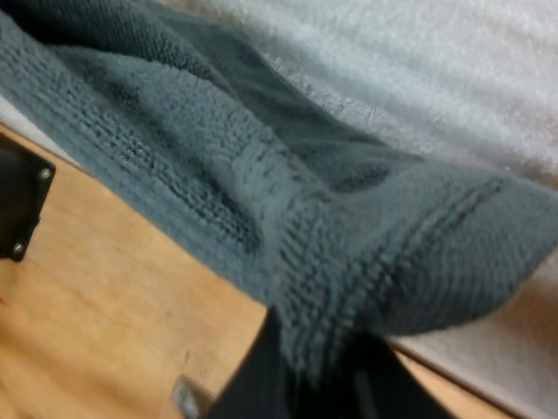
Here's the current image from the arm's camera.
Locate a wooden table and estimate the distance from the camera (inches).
x=105, y=298, 17.5 in
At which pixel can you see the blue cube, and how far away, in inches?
Not visible.
